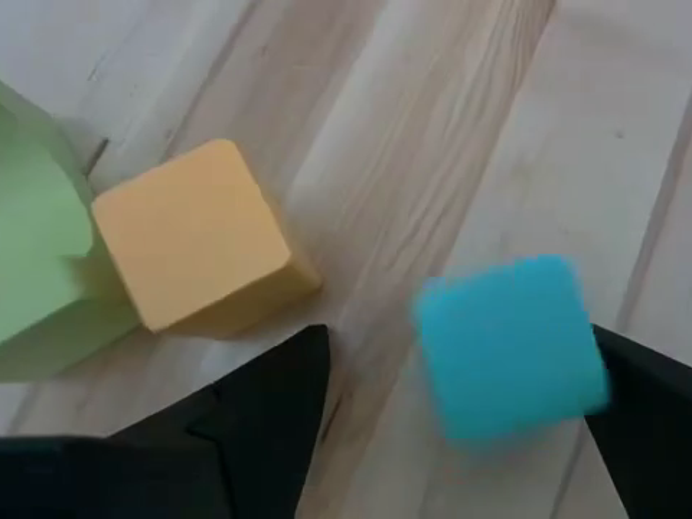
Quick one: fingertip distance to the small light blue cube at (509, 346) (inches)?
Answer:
1.3in.
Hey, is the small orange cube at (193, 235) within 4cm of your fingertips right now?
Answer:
No.
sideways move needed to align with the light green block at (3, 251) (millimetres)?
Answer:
97mm left.
